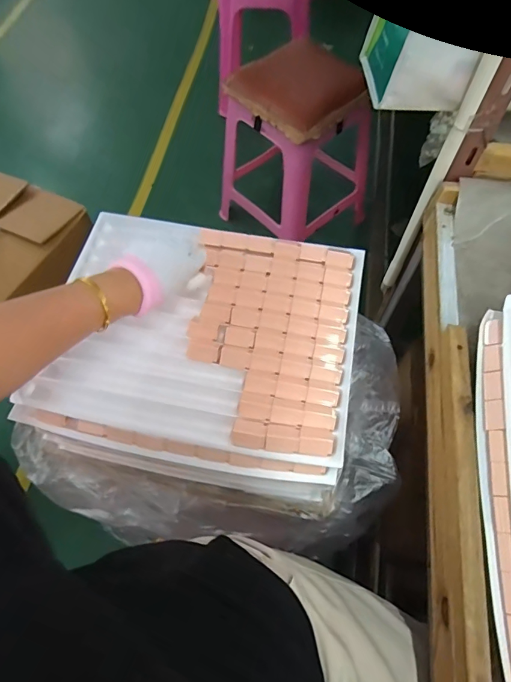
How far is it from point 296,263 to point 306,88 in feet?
2.170

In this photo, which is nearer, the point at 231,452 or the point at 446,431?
the point at 446,431

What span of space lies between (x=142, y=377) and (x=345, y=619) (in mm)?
349

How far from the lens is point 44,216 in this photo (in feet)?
3.857

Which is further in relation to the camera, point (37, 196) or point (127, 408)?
point (37, 196)

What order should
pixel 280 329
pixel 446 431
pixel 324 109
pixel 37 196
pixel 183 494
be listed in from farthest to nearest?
1. pixel 37 196
2. pixel 324 109
3. pixel 183 494
4. pixel 280 329
5. pixel 446 431

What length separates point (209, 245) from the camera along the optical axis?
590 millimetres

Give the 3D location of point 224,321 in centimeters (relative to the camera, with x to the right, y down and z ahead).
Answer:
(-4.0, -2.5, 53.8)

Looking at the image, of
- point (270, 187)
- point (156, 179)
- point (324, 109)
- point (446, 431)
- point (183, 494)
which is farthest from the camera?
point (156, 179)

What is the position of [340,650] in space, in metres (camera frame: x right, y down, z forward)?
(0.084, 0.304, 0.412)

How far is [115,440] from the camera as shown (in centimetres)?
50.0

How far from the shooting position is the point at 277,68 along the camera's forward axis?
1.057 metres

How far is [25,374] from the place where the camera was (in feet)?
1.233

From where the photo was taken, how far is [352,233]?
1.443 m

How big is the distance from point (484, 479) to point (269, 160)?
3.988 feet

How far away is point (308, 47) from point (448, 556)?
1.175 m

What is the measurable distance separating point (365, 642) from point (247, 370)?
30.9 cm

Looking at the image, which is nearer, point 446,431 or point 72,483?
point 446,431

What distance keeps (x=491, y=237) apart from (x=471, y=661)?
0.472m

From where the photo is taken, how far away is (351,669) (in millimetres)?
405

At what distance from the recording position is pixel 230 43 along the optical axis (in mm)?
1457

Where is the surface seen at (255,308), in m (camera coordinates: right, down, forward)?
(0.000, -0.042, 0.550)

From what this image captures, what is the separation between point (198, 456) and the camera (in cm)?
49.6
